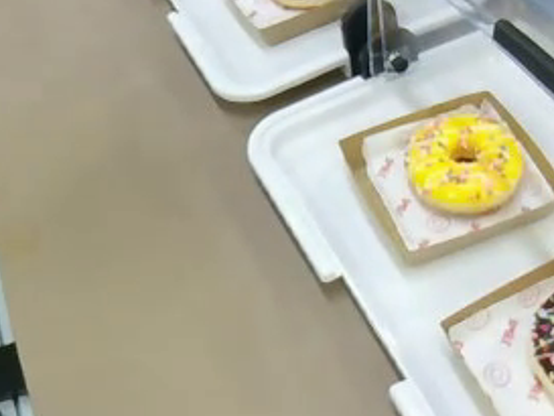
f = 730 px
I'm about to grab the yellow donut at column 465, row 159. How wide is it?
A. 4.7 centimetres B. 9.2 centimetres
B.
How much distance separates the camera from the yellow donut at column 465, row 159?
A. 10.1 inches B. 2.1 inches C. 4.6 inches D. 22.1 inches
D.
